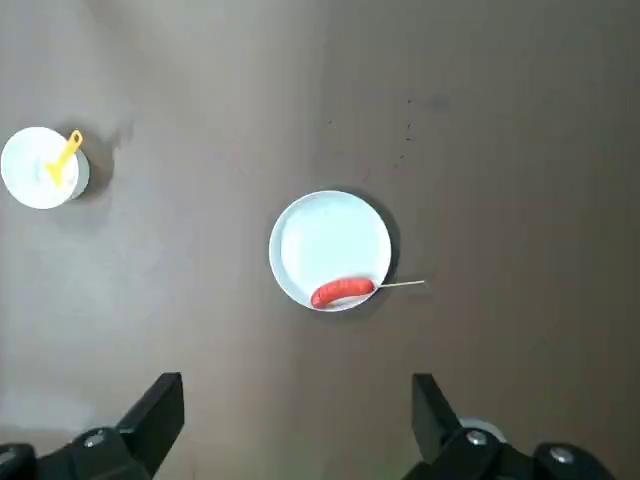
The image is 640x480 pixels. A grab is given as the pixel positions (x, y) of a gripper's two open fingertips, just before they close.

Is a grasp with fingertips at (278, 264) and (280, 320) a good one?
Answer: No

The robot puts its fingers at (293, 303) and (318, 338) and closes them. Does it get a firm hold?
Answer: No

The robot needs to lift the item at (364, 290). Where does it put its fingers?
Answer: [[340, 269], [366, 304]]

